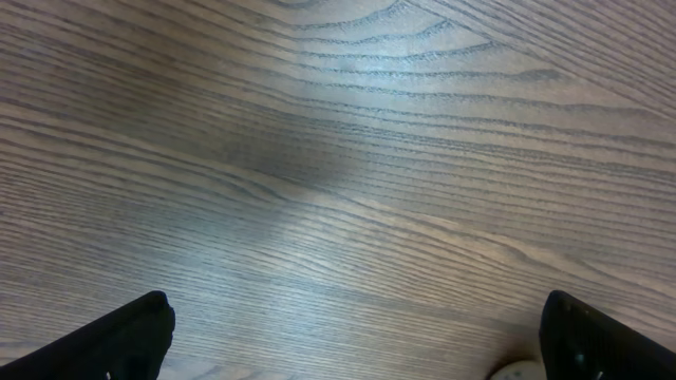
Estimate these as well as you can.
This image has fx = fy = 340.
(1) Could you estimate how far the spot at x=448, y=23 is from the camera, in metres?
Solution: 0.202
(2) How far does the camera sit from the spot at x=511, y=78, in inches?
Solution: 8.6
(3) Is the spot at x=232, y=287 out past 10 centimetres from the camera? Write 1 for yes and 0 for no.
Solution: 1
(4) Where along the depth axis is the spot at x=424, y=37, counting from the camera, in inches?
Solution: 8.0
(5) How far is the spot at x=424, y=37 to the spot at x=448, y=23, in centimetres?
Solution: 1.6
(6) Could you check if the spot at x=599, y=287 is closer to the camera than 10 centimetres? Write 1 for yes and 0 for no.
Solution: 0
